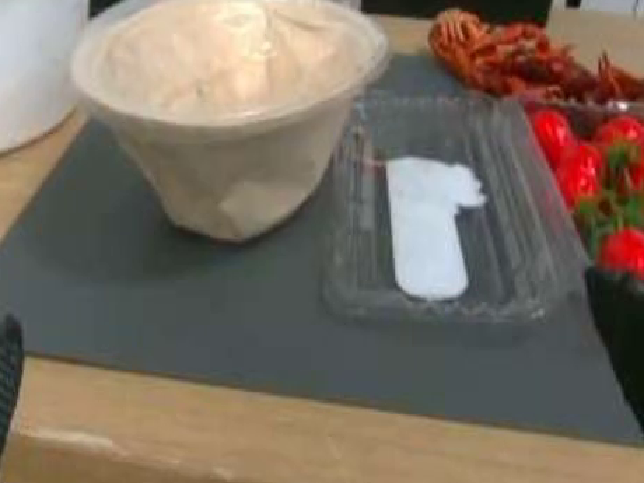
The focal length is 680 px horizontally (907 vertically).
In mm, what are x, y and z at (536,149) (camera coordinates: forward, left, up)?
(397, -118, 38)

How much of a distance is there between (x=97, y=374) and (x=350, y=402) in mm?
101

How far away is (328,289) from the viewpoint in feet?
1.04

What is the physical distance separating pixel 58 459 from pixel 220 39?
0.797 ft

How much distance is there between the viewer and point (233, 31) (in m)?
0.43

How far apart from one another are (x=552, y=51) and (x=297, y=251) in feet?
0.98

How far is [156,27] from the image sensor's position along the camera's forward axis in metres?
0.39

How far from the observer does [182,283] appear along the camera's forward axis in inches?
12.54

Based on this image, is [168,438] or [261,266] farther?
[261,266]

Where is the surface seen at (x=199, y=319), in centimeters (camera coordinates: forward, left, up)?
(29.9, 5.5, -2.6)

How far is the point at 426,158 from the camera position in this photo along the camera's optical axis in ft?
1.44

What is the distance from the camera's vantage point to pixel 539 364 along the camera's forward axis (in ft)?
0.98

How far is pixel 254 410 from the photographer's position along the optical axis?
0.26m

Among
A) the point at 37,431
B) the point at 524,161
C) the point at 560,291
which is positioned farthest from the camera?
the point at 524,161

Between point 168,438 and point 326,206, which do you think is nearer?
point 168,438

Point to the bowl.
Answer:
[227,105]

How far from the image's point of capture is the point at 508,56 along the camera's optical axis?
1.851ft

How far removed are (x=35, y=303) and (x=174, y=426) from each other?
0.299ft
